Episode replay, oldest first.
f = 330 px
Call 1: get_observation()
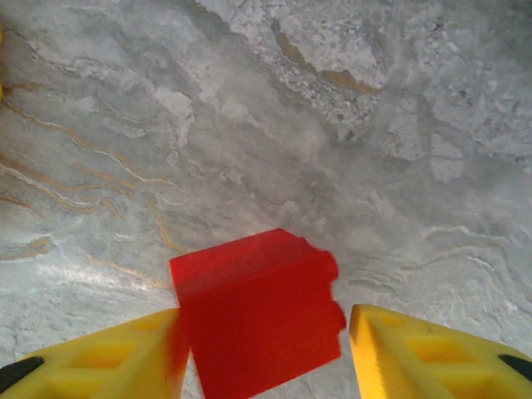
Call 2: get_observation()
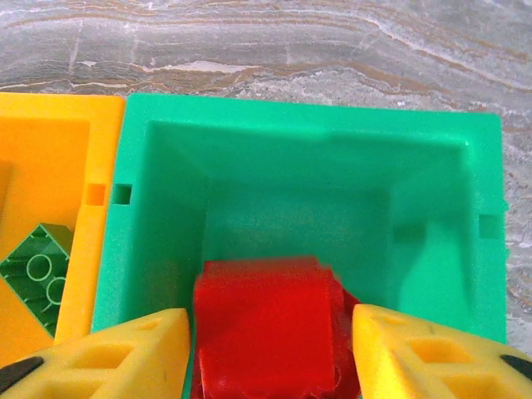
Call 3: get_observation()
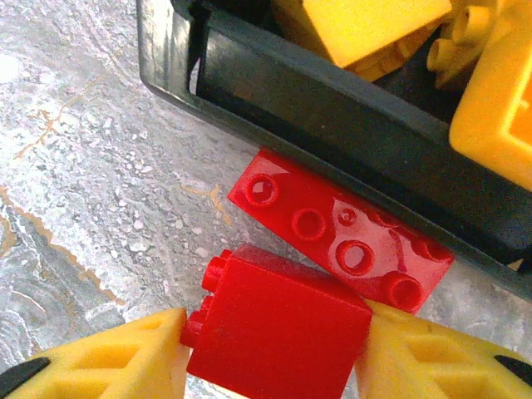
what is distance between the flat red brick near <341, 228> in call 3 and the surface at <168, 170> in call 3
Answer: 6.4 centimetres.
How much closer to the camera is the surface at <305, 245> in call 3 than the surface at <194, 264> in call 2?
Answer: 7.2 centimetres.
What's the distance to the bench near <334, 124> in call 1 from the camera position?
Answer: 10.6 centimetres.
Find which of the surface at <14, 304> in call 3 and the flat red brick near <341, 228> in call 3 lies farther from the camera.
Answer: The surface at <14, 304> in call 3.
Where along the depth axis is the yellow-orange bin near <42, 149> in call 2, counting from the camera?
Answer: 15.4 centimetres.
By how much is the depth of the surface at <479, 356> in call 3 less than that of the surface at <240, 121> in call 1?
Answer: 4.3 centimetres.
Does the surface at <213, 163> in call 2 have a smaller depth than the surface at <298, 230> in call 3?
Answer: No.
